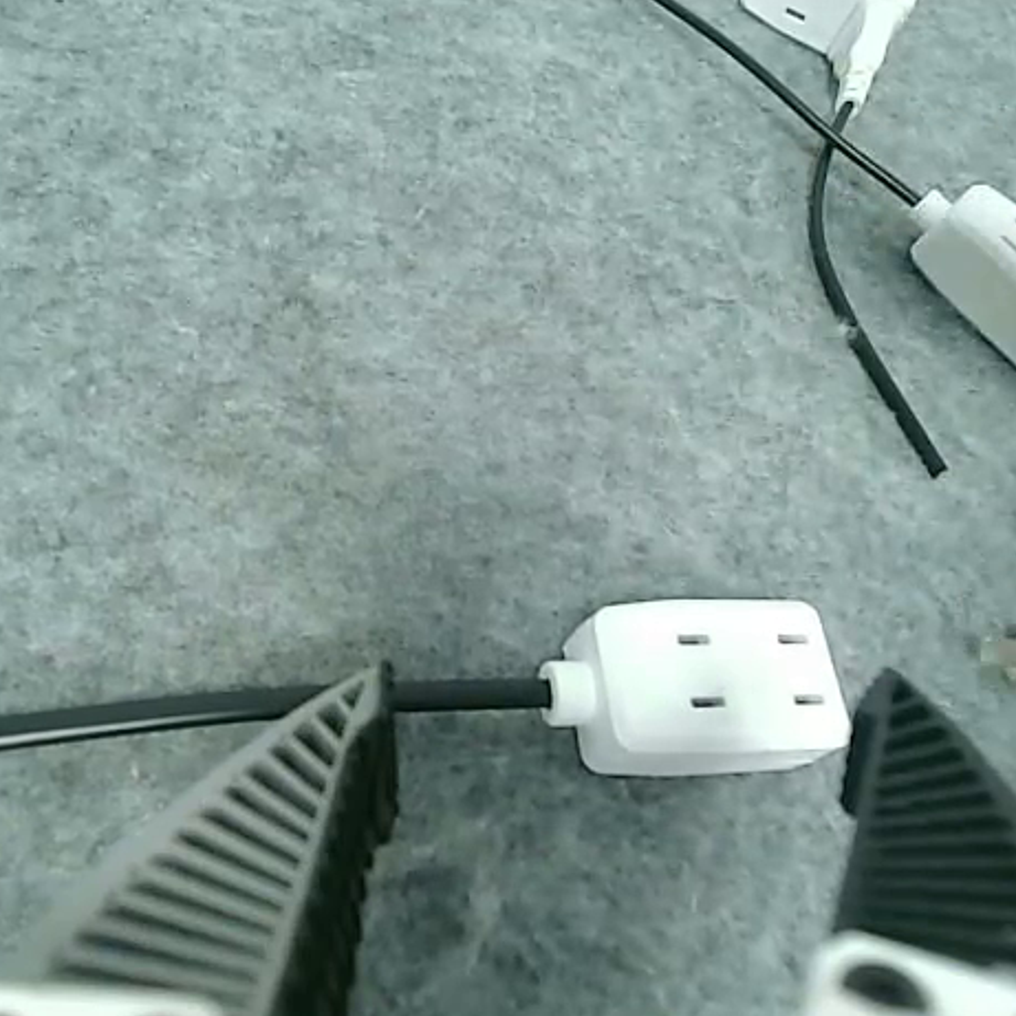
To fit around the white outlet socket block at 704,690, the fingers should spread 3 centimetres.
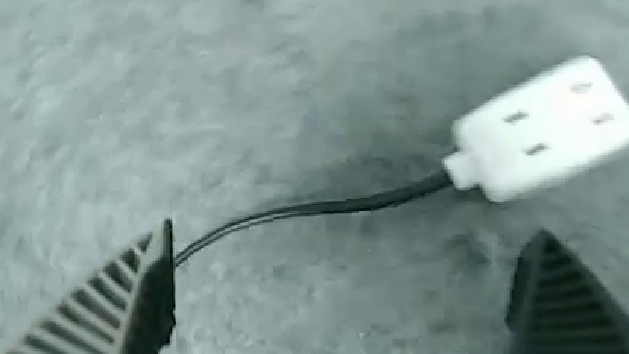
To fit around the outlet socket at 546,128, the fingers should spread 3 centimetres.
